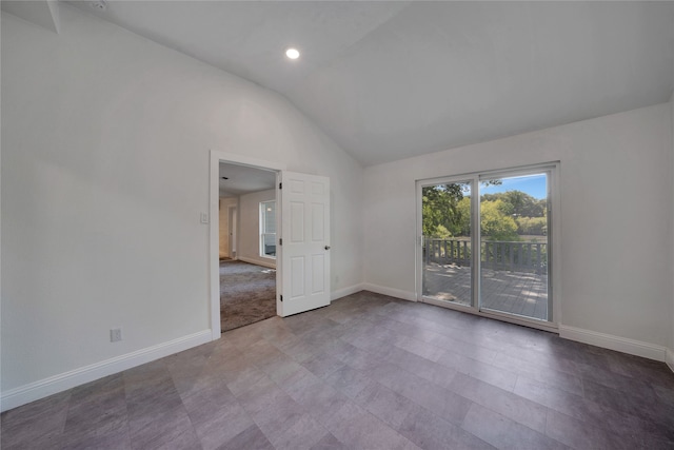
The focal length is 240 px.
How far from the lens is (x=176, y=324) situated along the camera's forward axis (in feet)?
7.98

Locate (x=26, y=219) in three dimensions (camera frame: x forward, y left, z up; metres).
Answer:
(1.76, 2.28, 0.04)

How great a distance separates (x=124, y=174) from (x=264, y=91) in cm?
190

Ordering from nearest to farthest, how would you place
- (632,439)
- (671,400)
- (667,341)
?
(632,439)
(671,400)
(667,341)

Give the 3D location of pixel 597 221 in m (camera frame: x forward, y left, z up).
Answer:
(2.49, -2.70, 0.03)

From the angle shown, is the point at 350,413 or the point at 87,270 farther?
the point at 87,270

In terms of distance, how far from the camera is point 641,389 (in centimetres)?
183

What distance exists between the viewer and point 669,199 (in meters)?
2.18

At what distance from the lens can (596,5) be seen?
1747 millimetres

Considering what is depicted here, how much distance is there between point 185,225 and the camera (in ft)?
8.18

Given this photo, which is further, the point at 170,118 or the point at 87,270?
the point at 170,118

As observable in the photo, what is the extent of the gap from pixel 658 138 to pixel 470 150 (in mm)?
1604

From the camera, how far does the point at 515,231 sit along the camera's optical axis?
3.12 m

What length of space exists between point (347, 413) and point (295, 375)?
0.59 metres

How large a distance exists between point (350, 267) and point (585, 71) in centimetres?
366

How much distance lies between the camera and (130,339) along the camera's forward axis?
7.12 feet

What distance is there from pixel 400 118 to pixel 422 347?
280 centimetres

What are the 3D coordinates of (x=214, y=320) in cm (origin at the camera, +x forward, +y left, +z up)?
(266, 136, -106)

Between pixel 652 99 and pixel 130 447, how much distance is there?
486 cm

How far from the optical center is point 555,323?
2775 mm

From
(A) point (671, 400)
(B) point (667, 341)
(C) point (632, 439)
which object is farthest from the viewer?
(B) point (667, 341)

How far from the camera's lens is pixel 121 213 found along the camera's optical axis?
2.14 m

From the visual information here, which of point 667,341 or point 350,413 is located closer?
point 350,413
